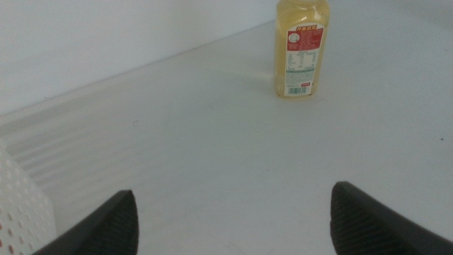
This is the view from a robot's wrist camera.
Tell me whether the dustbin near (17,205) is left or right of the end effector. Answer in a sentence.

Compared with the jaws, the dustbin near (17,205) is off to the left.

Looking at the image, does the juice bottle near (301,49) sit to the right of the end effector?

yep

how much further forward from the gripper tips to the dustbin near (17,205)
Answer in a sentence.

Along where the gripper points, the separation between its tips and the dustbin near (17,205) is 0.155 m.

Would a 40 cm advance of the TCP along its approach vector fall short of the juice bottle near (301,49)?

nope

